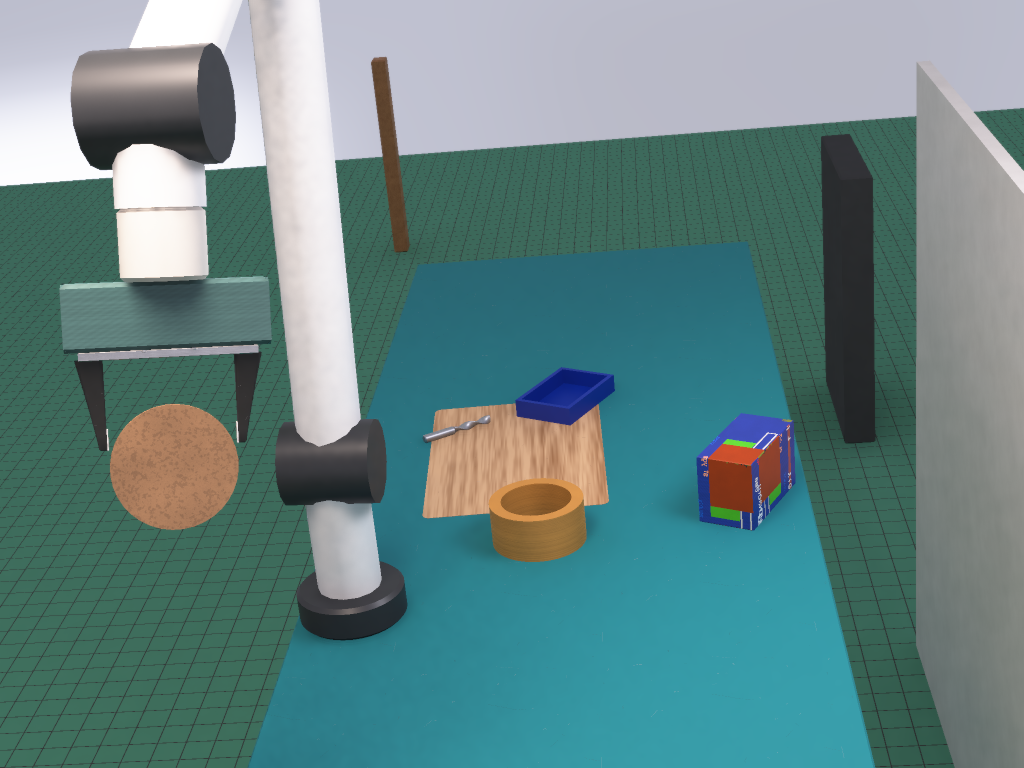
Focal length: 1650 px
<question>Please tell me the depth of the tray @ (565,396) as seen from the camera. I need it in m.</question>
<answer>2.1</answer>
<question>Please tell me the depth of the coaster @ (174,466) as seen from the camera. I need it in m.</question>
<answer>1.2</answer>
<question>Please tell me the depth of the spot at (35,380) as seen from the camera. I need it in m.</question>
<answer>4.6</answer>
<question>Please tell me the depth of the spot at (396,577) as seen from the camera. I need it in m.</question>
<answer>1.7</answer>
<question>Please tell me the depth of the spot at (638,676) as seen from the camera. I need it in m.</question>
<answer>1.5</answer>
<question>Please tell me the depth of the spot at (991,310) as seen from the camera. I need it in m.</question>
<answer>2.1</answer>
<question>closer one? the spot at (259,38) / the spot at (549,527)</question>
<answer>spot at (259,38)</answer>
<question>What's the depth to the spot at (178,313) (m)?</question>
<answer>1.2</answer>
